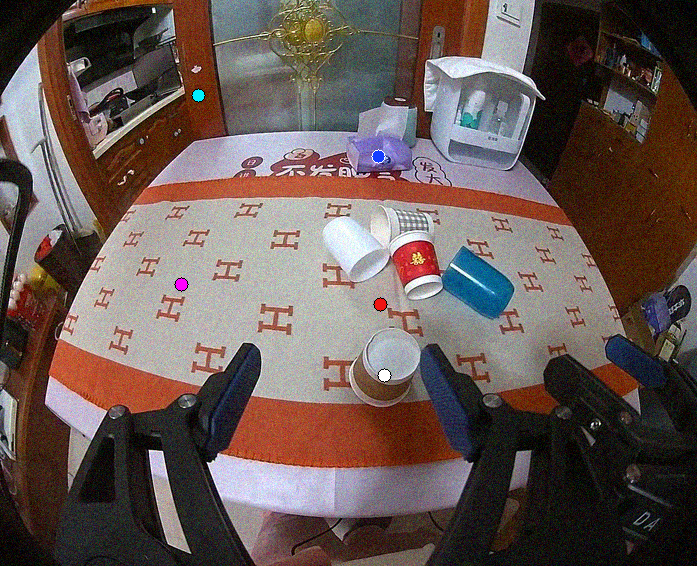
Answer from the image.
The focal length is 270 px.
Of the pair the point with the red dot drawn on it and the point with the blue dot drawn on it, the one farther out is the point with the blue dot drawn on it.
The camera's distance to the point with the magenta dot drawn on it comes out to 0.39 m.
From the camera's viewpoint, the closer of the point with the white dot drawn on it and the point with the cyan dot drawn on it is the point with the white dot drawn on it.
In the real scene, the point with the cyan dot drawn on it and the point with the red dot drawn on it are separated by 0.88 m, point to point.
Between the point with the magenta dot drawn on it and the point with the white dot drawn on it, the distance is 0.36 m.
